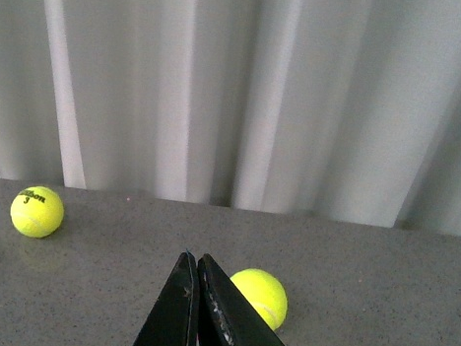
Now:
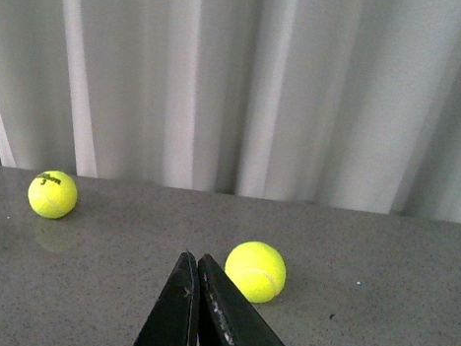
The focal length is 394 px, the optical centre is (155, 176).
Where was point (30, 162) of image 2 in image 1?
[13, 171]
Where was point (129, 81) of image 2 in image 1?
[118, 88]
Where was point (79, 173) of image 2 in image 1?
[66, 184]
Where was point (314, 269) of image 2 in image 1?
[316, 293]
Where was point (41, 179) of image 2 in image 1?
[24, 197]
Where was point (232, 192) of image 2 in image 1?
[229, 205]
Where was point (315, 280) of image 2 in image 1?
[318, 306]
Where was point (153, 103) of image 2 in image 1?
[144, 112]
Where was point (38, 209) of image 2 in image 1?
[22, 228]
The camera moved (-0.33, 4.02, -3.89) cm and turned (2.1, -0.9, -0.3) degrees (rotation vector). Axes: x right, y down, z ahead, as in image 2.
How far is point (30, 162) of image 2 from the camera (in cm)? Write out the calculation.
Same point in image 1: (13, 171)
Lens distortion: small
With the camera's turn undone = (13, 171) rotated by (-2.1, 0.9, 0.3) degrees = (20, 185)
Disparity in y = 185 - 162 = 23 px
Pixels from centre = 185 - 176 = 9 px
Depth = (focal length · move down - pixels from centre · move ahead) / disparity = (394 · 4.02 - 9 · (-3.89)) / 23 = (1583.88 - (-35.01)) / 23 = 1618.89 / 23 = 70.4 cm
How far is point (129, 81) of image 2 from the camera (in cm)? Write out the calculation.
Same point in image 1: (118, 88)
Lens distortion: small
With the camera's turn undone = (118, 88) rotated by (-2.1, 0.9, 0.3) degrees = (125, 103)
Disparity in y = 103 - 81 = 22 px
Pixels from centre = 103 - 176 = -73 px
Depth = (focal length · move down - pixels from centre · move ahead) / disparity = (394 · 4.02 - (-73) · (-3.89)) / 22 = (1583.88 - 283.97) / 22 = 1299.91 / 22 = 59.1 cm
